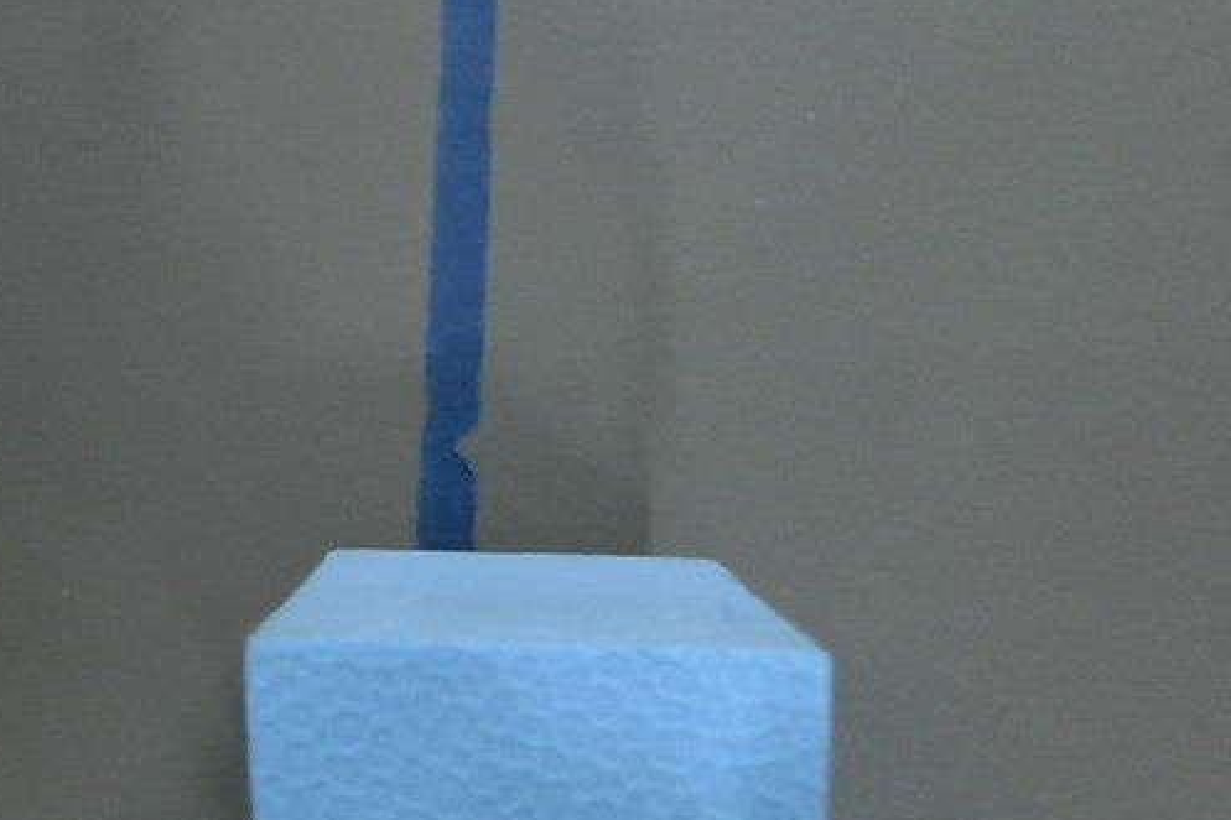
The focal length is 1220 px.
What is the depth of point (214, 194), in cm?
21.1
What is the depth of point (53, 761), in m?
0.198
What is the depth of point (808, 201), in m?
0.215
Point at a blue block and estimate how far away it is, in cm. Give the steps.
Location: (452, 702)
Endpoints: (248, 703), (828, 703)
Span in pixels = 828 - 248 = 580 px
True span ~ 6.5 cm
Distance from the camera = focal length * true span / span in pixels = 1220 * 6.5 / 580 = 13.7 cm
